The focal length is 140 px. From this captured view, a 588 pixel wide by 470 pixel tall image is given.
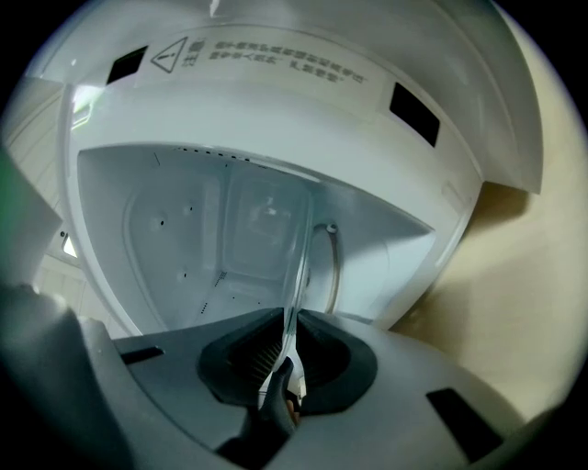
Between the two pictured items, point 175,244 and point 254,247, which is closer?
point 175,244

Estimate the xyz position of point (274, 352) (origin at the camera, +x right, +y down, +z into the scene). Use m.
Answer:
(-0.013, 0.086, 0.089)

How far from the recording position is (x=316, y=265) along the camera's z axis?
0.185 metres

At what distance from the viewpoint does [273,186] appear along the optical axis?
0.273 m

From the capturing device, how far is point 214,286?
1.006 ft

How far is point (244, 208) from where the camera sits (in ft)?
0.987

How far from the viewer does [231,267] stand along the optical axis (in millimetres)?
363

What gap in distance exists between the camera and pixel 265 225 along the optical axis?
0.322 meters

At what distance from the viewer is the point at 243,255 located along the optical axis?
35.2cm

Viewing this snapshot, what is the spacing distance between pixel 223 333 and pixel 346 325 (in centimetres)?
7.1

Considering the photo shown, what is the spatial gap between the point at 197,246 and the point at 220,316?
15.7cm

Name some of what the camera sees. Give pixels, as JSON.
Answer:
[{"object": "roller ring", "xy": [333, 262]}]

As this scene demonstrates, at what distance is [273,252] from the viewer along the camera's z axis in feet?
1.159

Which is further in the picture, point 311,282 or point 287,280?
point 287,280

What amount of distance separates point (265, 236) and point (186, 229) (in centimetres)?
17.5

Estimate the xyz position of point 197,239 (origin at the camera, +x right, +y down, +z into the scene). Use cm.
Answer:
(-17.2, -0.4, 22.7)

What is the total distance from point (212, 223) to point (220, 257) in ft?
0.340

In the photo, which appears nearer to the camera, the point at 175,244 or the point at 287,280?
the point at 175,244
